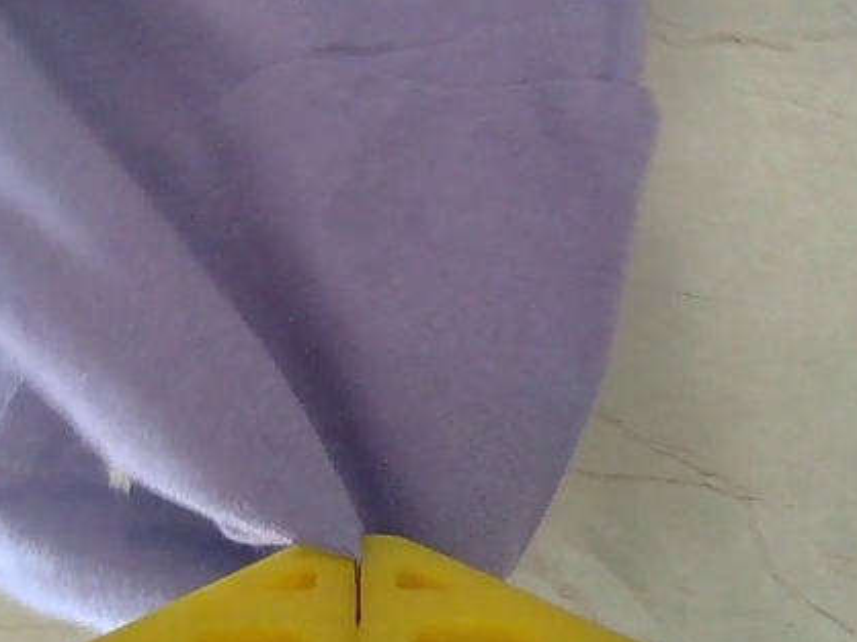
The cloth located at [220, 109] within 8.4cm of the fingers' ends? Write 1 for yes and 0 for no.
0
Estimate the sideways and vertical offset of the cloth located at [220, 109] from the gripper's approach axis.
left 2.9cm and up 2.8cm
